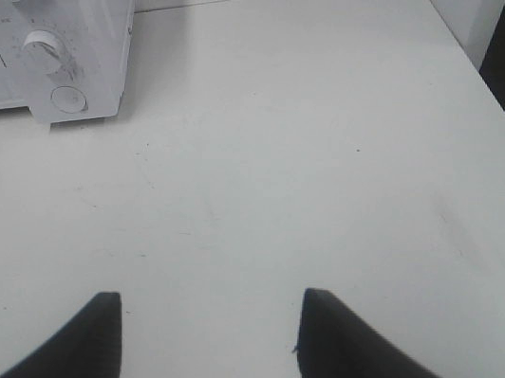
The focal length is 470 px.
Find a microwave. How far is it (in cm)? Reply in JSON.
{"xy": [42, 51], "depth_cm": 44.0}
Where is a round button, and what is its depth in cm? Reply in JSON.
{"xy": [69, 100], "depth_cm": 50.6}
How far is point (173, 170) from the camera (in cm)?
48.8
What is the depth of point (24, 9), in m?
0.43
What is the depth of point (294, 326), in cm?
36.9
